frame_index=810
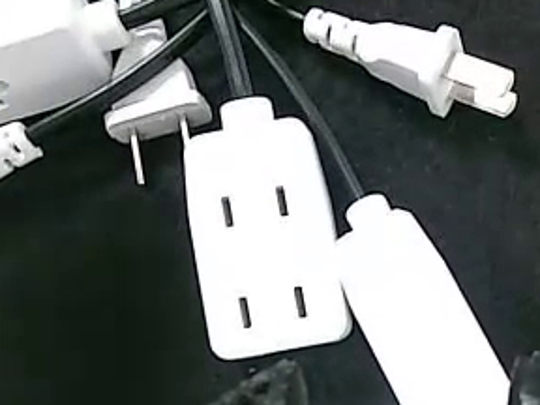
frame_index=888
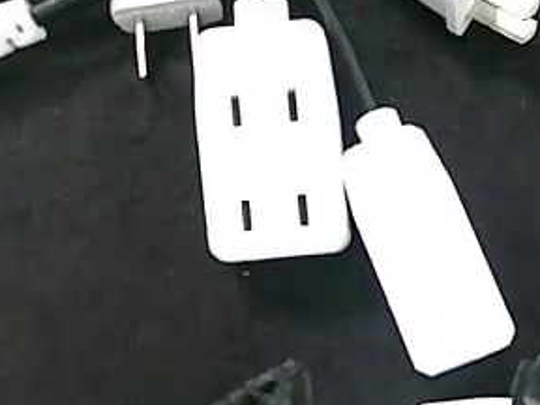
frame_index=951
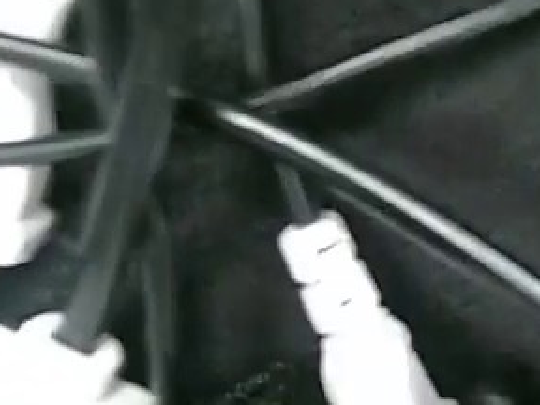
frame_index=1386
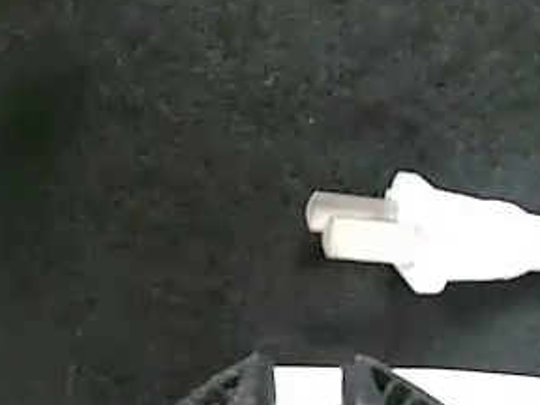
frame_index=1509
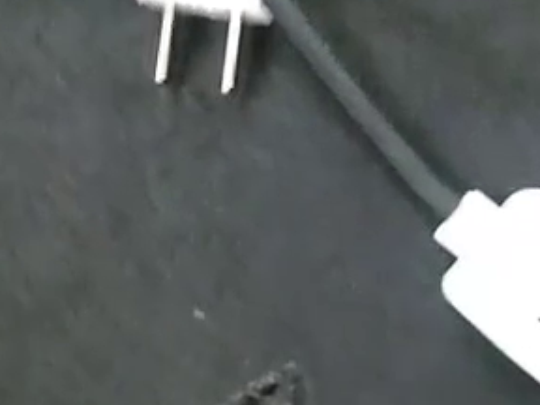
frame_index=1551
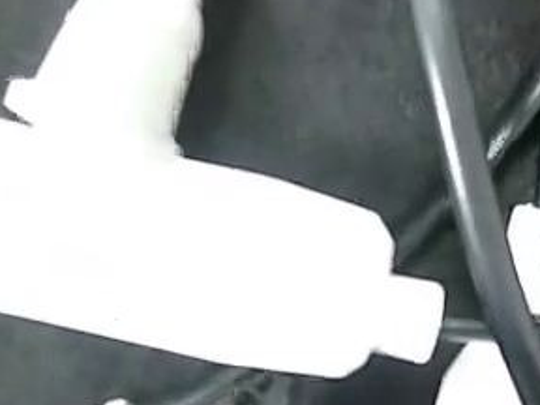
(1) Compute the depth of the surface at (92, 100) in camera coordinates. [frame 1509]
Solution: Roughly 17.3 cm.
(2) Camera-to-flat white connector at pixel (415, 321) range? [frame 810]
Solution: Roughly 16.1 cm from the viewpoint.
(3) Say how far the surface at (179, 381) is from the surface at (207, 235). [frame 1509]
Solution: Roughly 3.1 cm.
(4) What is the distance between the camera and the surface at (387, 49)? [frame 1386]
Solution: 14.7 cm or so.
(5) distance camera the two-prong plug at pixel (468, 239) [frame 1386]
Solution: 12.7 cm, roughly.
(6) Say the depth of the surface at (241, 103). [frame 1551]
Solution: 12.1 cm, roughly.
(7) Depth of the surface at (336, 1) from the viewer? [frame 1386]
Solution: Roughly 14.9 cm.
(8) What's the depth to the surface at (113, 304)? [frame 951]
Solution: The surface at (113, 304) sits about 10.0 cm away.
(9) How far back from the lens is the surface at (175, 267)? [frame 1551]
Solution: Approximately 9.8 cm.
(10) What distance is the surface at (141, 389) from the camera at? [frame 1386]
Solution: Depth: 13.9 cm.
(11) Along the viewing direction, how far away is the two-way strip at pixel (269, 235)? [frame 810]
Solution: Around 17.8 cm.
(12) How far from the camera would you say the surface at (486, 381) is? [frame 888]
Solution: It's 18.2 cm away.
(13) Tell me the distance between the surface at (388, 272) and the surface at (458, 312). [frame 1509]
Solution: About 1.6 cm.
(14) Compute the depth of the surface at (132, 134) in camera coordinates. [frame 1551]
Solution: 10.3 cm, roughly.
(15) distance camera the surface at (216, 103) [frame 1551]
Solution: Depth: 12.2 cm.
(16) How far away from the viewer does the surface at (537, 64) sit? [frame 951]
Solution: 10.3 cm from the camera.
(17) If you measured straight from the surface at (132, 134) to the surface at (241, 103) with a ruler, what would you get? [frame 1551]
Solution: 2.3 cm
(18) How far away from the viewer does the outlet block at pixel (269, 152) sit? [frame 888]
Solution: 17.8 cm from the camera.
